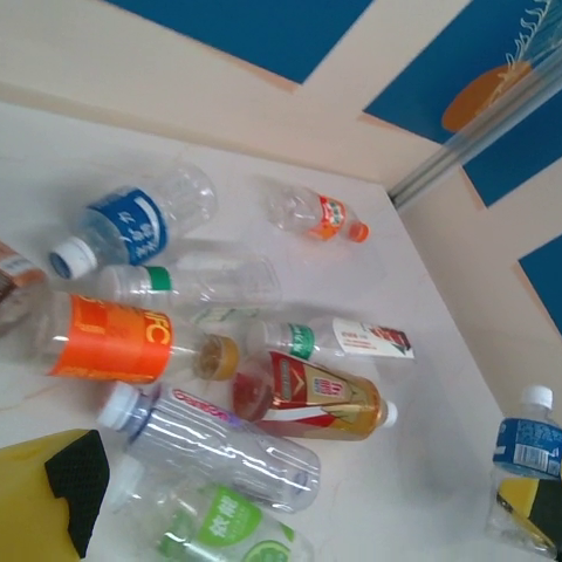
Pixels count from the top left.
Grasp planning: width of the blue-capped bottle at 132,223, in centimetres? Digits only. 6.5
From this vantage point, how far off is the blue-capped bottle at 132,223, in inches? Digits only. 14.9
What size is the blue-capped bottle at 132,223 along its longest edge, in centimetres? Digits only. 15.9
